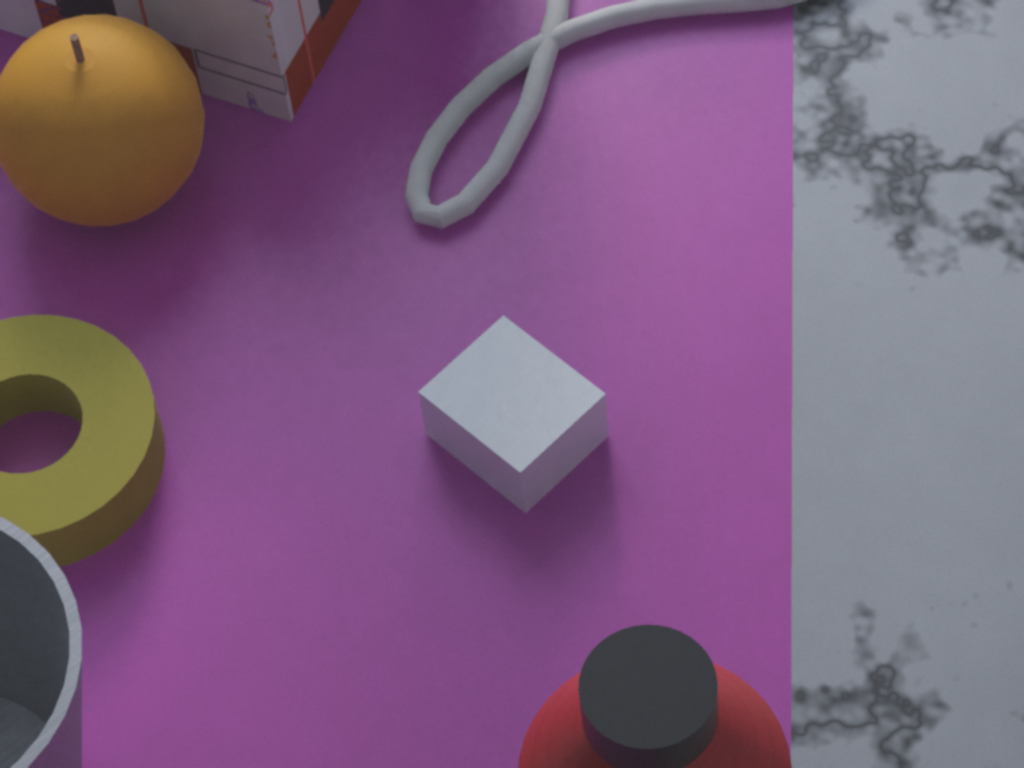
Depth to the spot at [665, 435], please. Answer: About 0.907 m.
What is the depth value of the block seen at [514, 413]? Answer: About 0.889 m.
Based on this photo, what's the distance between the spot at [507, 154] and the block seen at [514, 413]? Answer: About 0.099 m.
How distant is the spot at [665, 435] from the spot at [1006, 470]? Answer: About 0.093 m.
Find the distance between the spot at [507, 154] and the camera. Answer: About 0.955 m.
